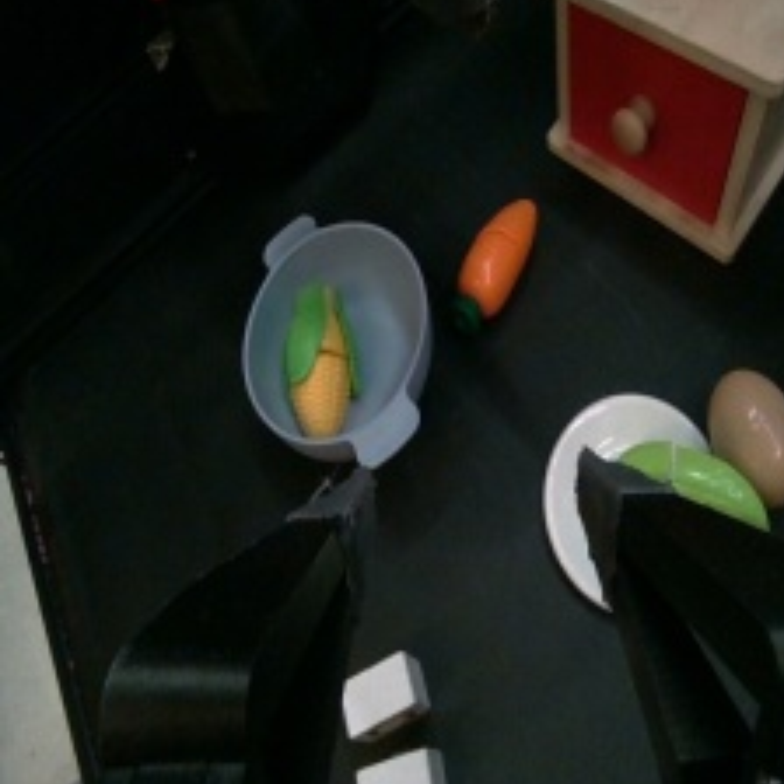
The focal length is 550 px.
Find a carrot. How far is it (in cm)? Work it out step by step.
Pixel: (502, 253)
Edges: (467, 252), (519, 274)
Span in the image = √((519 - 467)² + (274 - 252)²) = 56 px
Actual span ≈ 4.2 cm
Depth = focal length · actual span / span in the image = 550 · 4.2 / 56 = 41.2 cm
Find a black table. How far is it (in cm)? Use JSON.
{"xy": [211, 362], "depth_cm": 48.3}
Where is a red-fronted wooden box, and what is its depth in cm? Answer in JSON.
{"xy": [677, 110], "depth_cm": 37.8}
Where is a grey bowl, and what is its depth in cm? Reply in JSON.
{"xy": [390, 327], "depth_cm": 43.6}
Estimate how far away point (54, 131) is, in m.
0.548
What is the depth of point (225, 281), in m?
0.518
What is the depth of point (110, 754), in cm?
7.0
